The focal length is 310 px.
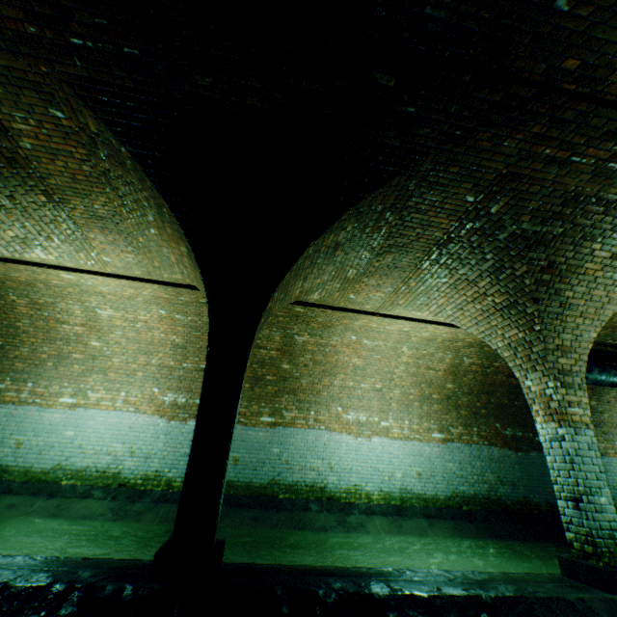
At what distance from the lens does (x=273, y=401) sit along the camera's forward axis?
28.1 ft

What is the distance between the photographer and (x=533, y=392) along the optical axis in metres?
4.88

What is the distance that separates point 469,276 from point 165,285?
5.97 metres

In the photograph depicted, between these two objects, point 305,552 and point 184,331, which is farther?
point 184,331

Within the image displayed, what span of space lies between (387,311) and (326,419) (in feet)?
11.9

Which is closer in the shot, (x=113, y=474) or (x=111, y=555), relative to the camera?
(x=111, y=555)

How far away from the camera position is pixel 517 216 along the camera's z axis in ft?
13.4

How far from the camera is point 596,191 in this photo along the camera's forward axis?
3820mm

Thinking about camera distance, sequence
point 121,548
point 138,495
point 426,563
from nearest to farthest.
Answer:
1. point 121,548
2. point 426,563
3. point 138,495

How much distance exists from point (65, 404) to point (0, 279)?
3283 mm

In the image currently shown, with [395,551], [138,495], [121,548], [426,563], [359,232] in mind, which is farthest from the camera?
[138,495]

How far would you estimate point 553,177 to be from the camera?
358 centimetres

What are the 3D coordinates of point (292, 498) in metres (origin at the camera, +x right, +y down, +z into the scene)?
(-0.39, 4.72, 7.65)

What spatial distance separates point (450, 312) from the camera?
19.8 feet

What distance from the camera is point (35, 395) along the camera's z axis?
7648 millimetres

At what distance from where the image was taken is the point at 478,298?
536 centimetres

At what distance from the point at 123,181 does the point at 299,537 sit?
7.23 metres

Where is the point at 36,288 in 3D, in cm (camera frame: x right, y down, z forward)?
(-643, -47, 729)

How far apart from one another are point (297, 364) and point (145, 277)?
14.6 feet

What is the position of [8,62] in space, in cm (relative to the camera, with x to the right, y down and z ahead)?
(-291, -239, 299)

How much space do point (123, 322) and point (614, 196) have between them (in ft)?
31.7

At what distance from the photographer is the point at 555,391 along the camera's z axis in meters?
4.54

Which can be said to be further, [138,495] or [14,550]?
[138,495]
